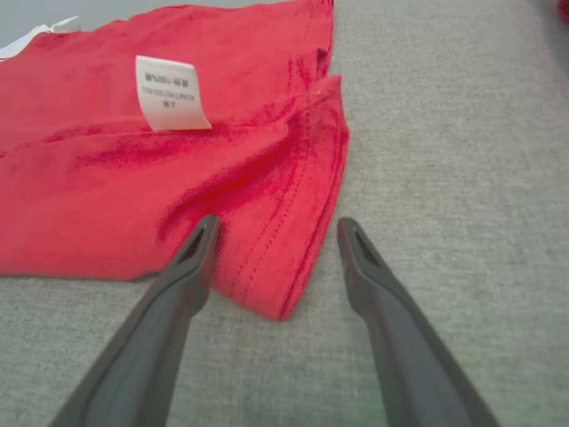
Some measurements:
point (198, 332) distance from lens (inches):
4.0
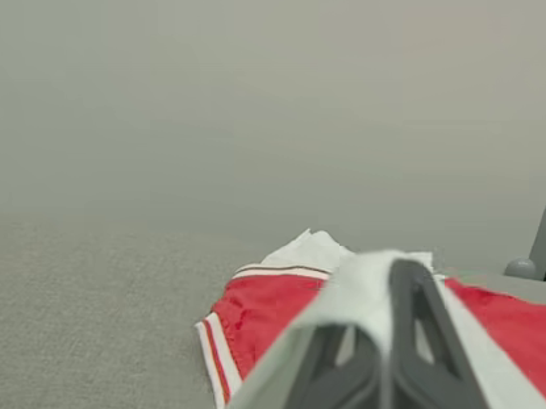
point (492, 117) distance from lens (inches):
28.9
